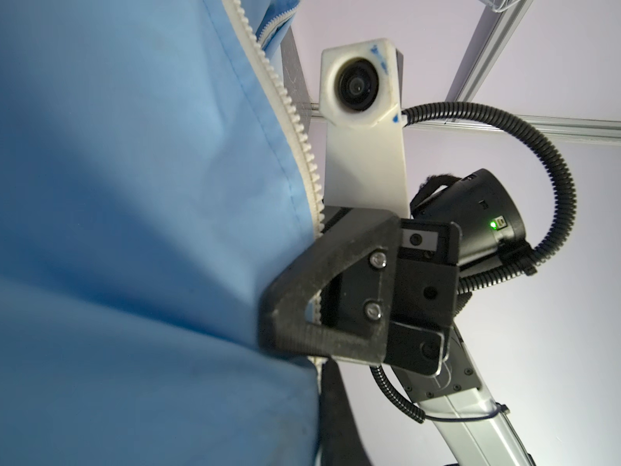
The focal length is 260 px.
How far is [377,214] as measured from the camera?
4.70 inches

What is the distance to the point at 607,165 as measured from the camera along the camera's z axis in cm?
64.8

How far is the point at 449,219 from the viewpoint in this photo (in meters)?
0.187

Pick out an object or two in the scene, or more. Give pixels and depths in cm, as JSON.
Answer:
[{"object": "white zipper", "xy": [283, 100], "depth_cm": 7.6}]

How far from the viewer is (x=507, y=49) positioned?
50.5 centimetres

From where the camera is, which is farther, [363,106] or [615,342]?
[615,342]

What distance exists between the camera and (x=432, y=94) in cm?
67.3

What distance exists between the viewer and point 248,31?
69mm

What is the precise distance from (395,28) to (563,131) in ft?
1.638

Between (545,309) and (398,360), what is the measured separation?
2.468ft

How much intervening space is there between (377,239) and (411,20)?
573 millimetres

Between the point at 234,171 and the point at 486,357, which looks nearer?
the point at 234,171

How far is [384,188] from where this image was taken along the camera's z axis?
5.43 inches

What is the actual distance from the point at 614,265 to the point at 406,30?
0.700 meters

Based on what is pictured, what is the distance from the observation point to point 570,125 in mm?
652

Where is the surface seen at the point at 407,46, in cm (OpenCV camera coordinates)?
(20.7, -37.2, 55.4)

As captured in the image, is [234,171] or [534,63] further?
[534,63]

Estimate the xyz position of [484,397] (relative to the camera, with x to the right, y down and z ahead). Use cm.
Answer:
(15.7, 13.9, 24.2)
